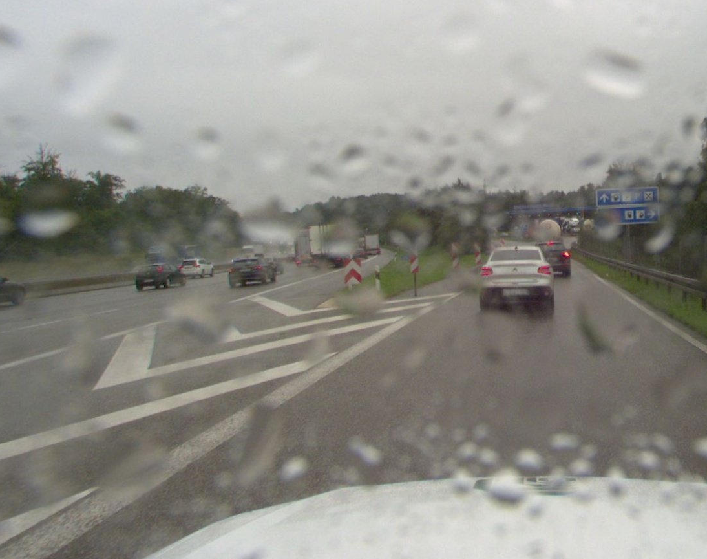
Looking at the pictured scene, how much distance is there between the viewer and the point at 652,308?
1325 centimetres

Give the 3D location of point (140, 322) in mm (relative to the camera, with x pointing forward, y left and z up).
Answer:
(16819, 4739, -951)

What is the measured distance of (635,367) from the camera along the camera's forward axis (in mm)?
7085

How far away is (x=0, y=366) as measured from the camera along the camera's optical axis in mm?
11122

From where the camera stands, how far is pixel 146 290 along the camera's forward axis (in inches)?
1549

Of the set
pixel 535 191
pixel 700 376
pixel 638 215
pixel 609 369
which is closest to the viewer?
pixel 700 376

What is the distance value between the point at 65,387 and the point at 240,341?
10.6 ft

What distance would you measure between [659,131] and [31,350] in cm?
3979

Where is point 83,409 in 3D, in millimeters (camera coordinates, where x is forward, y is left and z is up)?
(7197, 2506, -1235)

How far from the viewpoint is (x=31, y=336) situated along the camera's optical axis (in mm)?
15803

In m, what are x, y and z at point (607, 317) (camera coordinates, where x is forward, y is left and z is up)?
(12.23, -5.27, -0.80)

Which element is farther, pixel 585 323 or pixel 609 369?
pixel 585 323

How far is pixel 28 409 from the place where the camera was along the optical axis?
24.1ft

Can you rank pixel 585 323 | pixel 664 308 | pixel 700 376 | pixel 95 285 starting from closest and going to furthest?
pixel 700 376 → pixel 585 323 → pixel 664 308 → pixel 95 285

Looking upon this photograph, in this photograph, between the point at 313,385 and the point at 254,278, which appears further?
the point at 254,278

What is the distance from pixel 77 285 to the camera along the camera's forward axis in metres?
45.8

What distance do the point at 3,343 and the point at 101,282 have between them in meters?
34.8

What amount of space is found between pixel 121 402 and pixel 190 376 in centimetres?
123

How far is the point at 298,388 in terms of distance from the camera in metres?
7.21

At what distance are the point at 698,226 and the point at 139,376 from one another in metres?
16.2

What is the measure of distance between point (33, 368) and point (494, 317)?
8044 millimetres

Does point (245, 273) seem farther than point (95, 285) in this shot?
No

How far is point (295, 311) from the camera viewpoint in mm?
16492
